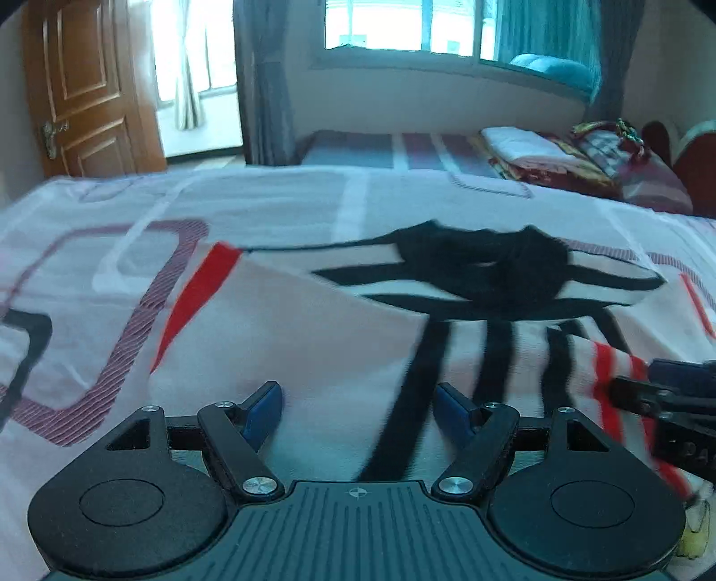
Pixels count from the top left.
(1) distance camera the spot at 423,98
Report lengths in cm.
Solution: 149.6 cm.
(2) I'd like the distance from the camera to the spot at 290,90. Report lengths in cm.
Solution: 145.9 cm.
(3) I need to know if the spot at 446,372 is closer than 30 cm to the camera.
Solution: Yes.
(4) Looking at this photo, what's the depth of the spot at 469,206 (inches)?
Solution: 12.8 in.
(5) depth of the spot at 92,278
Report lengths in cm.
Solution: 23.3 cm.
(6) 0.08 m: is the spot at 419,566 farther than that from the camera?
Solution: No.
